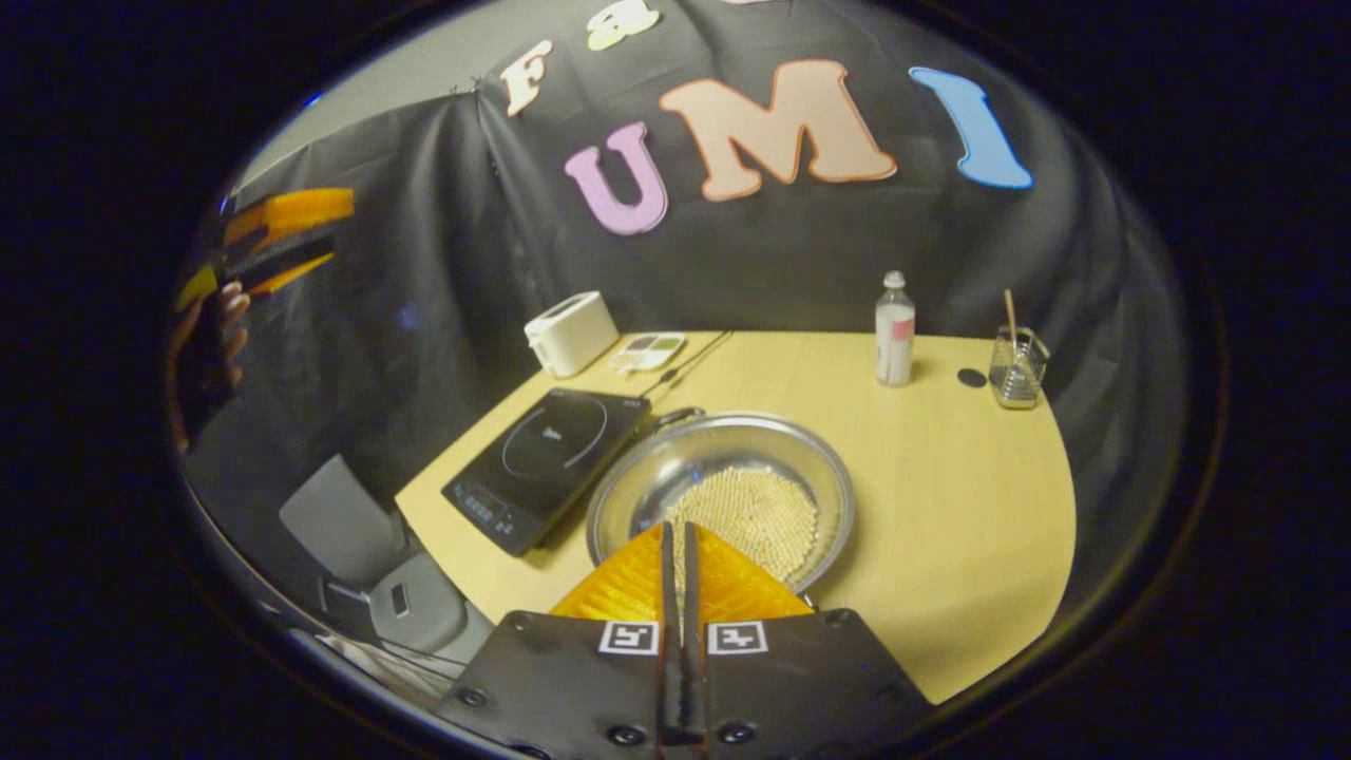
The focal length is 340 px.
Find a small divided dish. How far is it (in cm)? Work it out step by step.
Pixel: (646, 349)
Edge pixels: (612, 358), (684, 346)
Apparent size = sqrt((684 - 612)^2 + (358 - 346)^2) = 73 px
Physical size ≈ 17.7 cm
Distance from the camera = focal length * physical size / apparent size = 340 * 17.7 / 73 = 82.4 cm
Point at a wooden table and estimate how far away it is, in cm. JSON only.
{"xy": [950, 496], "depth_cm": 28.3}
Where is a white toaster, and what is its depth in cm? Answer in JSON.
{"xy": [570, 330], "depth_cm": 76.3}
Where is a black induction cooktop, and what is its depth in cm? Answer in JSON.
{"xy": [549, 449], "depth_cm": 47.9}
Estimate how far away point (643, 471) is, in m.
0.392
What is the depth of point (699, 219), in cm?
62.0
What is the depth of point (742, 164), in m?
0.490
